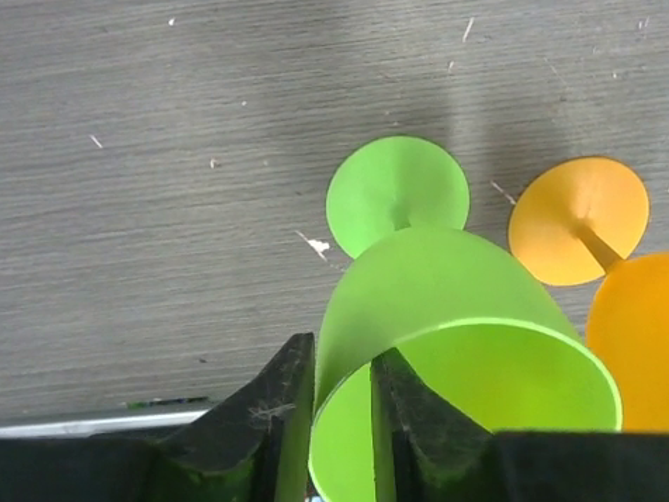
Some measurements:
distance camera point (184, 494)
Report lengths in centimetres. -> Roughly 3.8 cm.
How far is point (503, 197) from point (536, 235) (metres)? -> They're about 0.029 m apart.
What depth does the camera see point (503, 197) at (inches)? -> Somewhere near 11.3 in.
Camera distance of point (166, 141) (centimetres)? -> Around 27.4 cm.
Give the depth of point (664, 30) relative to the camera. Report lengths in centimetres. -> The depth is 24.9 cm.
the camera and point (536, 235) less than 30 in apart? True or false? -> True.
